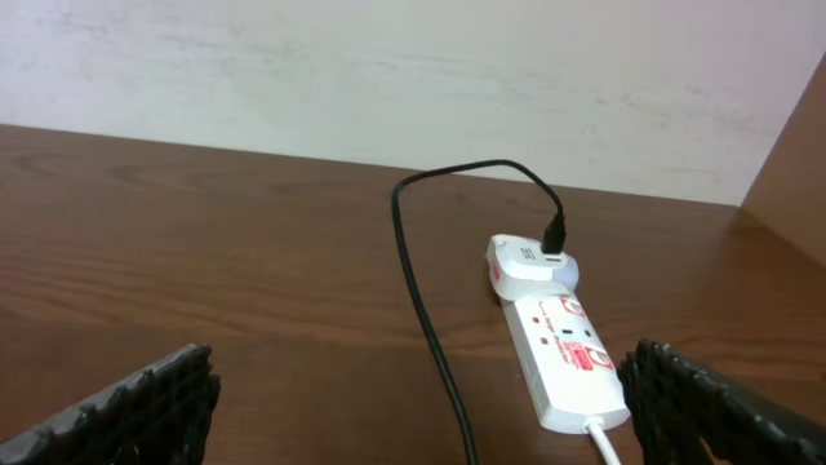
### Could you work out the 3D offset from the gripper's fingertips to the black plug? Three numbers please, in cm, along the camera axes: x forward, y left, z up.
(28.0, -13.1, 2.6)

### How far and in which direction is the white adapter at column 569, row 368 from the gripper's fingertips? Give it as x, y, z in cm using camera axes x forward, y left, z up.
(20.1, -11.4, -6.3)

